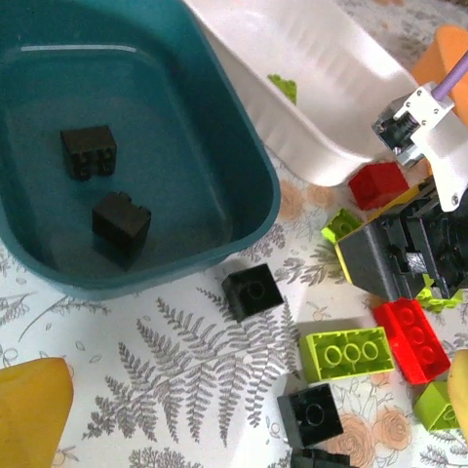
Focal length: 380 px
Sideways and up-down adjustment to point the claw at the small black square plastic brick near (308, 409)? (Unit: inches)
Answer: 1 inch to the right and 5 inches down should do it.
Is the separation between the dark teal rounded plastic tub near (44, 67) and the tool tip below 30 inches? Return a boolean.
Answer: True
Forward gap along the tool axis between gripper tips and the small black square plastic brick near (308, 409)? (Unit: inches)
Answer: 4 inches from the fingertips.
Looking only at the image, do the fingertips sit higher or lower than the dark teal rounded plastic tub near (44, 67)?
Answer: The fingertips are lower in the image.
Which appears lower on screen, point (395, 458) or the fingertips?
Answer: Point (395, 458) is lower in the image.
